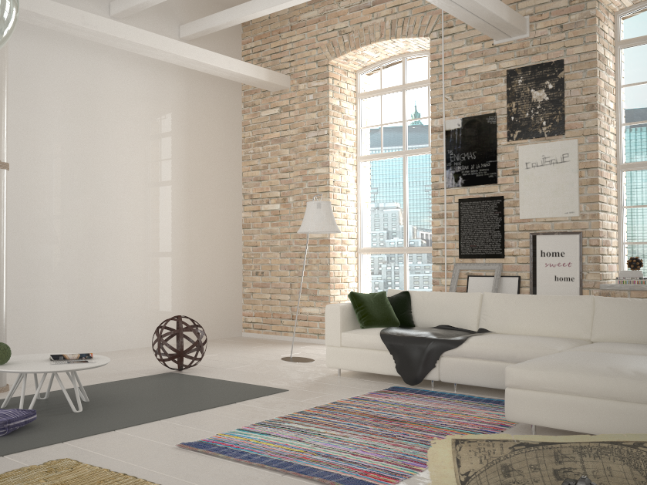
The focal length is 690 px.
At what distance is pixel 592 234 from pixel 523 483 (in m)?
4.47

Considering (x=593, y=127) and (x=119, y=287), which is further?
(x=119, y=287)

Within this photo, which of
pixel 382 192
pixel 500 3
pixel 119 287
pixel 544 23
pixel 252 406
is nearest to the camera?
pixel 252 406

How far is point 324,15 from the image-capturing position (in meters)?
9.27

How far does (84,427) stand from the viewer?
4211 mm

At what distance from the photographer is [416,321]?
6.84 metres

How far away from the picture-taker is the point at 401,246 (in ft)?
30.6

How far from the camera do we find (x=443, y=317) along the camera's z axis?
6.70 meters

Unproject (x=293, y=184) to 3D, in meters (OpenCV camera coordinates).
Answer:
(-0.42, -0.79, 9.50)

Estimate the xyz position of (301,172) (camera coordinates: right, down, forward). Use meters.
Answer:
(-0.31, -0.96, 9.42)

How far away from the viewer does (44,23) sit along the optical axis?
6.65m

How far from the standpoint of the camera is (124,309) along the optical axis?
8.23 meters

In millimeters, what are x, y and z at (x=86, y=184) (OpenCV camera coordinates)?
(-2780, -685, 7820)

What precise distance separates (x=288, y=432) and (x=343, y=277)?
5.14m

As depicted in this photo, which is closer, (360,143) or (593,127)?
(593,127)

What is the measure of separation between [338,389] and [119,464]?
2.62 meters

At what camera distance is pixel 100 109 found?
26.3ft

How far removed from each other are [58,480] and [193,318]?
604 centimetres

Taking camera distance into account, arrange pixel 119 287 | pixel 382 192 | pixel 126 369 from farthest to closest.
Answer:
pixel 382 192 → pixel 119 287 → pixel 126 369

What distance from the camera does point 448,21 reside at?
8247 mm

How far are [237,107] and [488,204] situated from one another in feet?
13.2

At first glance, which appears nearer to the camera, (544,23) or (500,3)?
(500,3)

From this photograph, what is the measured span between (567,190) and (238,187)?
4513mm
